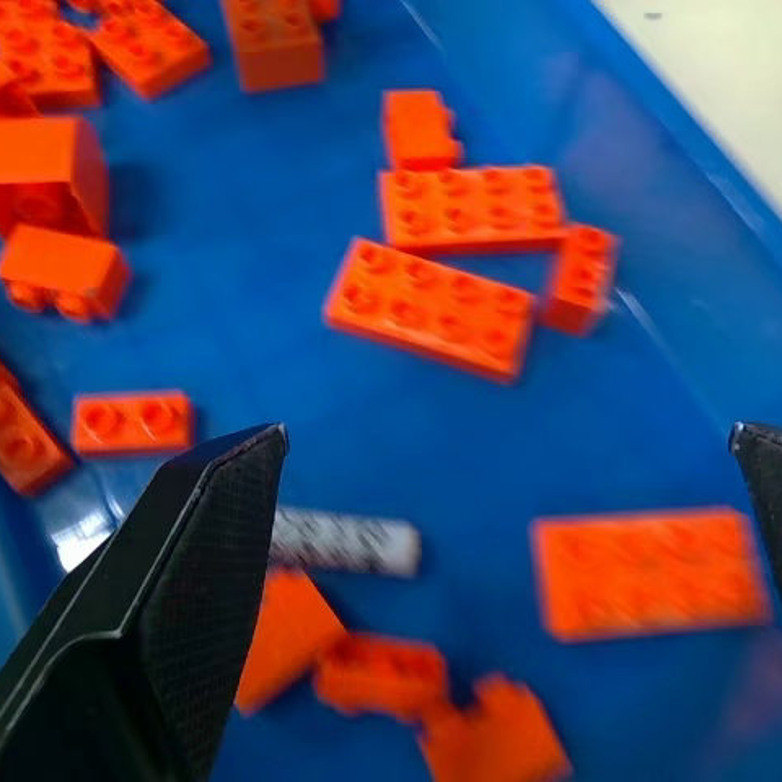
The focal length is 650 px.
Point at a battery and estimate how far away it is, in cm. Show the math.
Position in the image: (339, 541)
Endpoints: (343, 570), (350, 515)
Apparent size = sqrt((350 - 343)**2 + (570 - 515)**2) = 55 px
True size ~ 1.4 cm
Depth = focal length * true size / apparent size = 650 * 1.4 / 55 = 16.5 cm
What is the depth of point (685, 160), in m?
0.19
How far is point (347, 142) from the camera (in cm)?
23.8
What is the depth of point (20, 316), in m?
0.19
